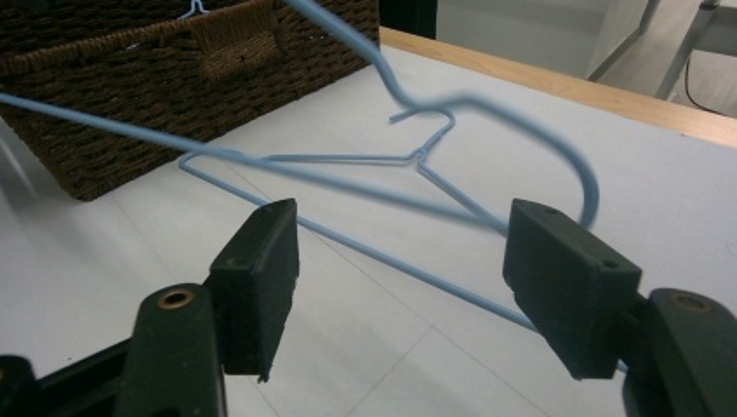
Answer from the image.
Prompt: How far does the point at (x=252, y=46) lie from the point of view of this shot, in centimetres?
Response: 36.2 cm

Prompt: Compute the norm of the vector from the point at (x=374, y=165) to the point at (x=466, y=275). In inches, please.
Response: 5.3 in

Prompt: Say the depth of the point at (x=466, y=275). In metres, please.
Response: 0.244 m

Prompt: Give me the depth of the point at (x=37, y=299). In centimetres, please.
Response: 25.2 cm

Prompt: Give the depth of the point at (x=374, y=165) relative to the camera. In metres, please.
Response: 0.333 m

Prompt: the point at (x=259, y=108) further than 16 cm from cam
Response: yes

